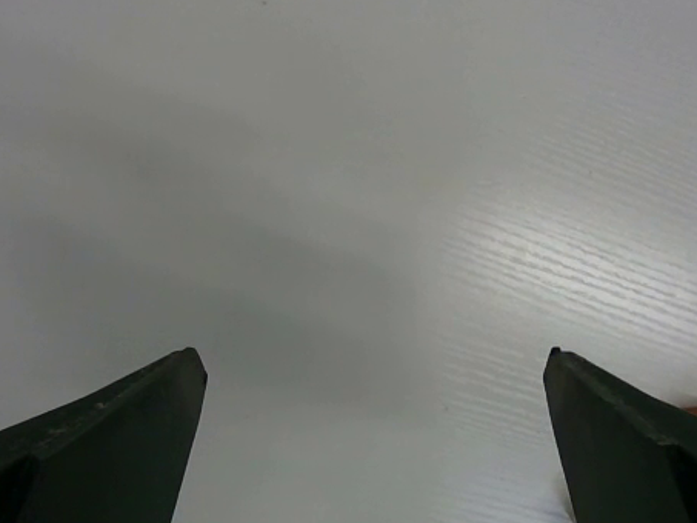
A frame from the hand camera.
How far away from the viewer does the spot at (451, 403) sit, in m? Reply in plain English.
Roughly 0.271 m from the viewpoint.
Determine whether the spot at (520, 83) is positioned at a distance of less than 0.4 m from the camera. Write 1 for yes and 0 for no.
1
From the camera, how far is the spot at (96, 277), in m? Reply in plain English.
I'd say 0.276 m.
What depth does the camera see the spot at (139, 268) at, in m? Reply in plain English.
Somewhere near 0.274 m.
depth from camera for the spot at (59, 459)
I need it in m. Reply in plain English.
That's 0.087 m.
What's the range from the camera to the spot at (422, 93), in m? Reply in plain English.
0.263 m.
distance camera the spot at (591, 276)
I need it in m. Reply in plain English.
Around 0.264 m.
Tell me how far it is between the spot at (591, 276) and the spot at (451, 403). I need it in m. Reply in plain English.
Best guess: 0.086 m.
